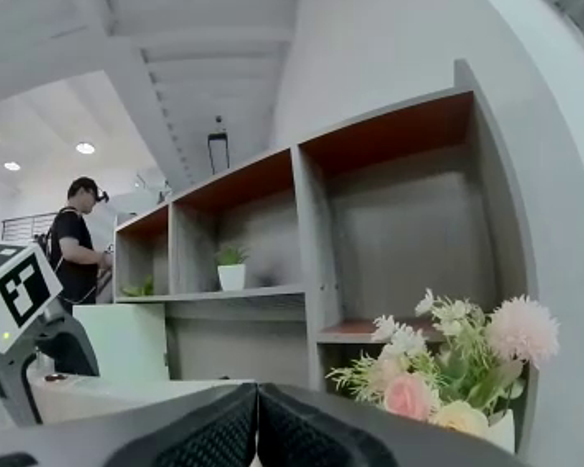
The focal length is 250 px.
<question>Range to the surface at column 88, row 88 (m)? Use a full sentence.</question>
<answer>The distance between the lens and the surface at column 88, row 88 is 2.6 meters.</answer>
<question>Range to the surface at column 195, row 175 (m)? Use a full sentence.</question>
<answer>The distance between the lens and the surface at column 195, row 175 is 3.5 meters.</answer>
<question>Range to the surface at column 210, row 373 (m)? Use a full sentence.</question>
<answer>The distance between the lens and the surface at column 210, row 373 is 0.5 meters.</answer>
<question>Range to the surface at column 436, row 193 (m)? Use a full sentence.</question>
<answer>The distance between the lens and the surface at column 436, row 193 is 0.4 meters.</answer>
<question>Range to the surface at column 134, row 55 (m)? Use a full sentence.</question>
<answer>The distance between the lens and the surface at column 134, row 55 is 1.4 meters.</answer>
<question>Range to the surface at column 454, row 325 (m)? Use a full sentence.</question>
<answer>The distance between the lens and the surface at column 454, row 325 is 0.2 meters.</answer>
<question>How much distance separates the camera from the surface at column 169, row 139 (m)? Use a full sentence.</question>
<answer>The camera is separated from the surface at column 169, row 139 by 2.6 meters.</answer>
